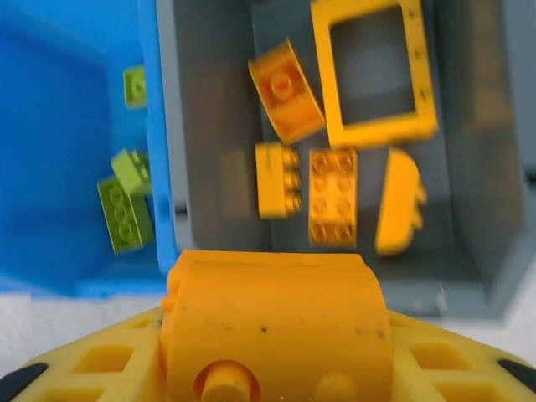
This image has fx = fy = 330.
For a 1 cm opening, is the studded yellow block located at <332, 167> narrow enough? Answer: no
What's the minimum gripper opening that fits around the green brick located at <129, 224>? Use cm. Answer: About 3.7 cm across.
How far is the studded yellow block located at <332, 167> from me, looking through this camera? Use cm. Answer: 22.5 cm from the camera.
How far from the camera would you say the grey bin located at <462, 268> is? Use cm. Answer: It's about 18.3 cm away.
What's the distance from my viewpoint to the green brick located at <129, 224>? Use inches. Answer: Its depth is about 11.1 in.
